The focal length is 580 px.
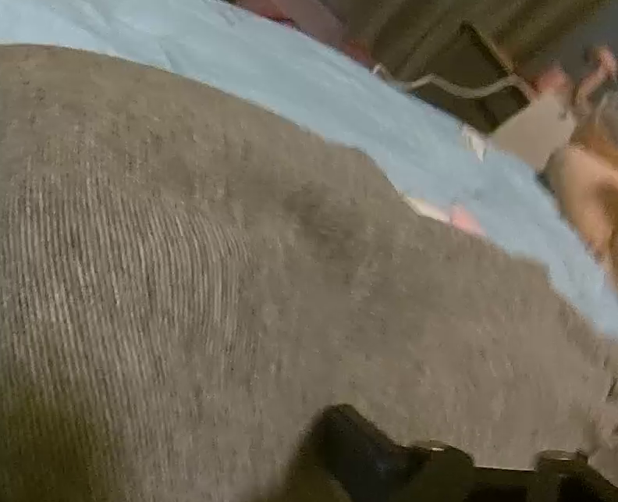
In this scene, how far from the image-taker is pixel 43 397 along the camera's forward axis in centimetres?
10.3

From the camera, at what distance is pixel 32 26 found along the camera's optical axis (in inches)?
8.49

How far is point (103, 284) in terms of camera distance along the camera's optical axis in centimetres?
12.3

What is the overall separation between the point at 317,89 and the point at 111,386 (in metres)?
0.321

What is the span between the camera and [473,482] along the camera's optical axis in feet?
0.296

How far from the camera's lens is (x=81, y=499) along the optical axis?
9.8cm

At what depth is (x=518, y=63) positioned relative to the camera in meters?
1.569

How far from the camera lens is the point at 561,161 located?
0.807m

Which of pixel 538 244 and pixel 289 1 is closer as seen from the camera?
pixel 538 244

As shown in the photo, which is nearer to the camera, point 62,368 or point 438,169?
point 62,368

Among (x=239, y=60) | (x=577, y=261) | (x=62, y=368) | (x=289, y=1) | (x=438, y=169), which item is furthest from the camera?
(x=289, y=1)

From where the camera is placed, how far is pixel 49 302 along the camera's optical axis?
114 millimetres

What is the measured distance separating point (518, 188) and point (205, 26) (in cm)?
46.5

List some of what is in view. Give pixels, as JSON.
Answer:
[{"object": "grey pants", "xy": [188, 269]}]

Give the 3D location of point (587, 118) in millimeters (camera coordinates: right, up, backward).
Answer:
(435, 202, -813)

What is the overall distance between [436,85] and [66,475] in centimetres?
143.4

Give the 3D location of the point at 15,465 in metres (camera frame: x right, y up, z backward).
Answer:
(-0.053, -0.040, -0.093)

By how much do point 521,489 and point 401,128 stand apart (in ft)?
1.379
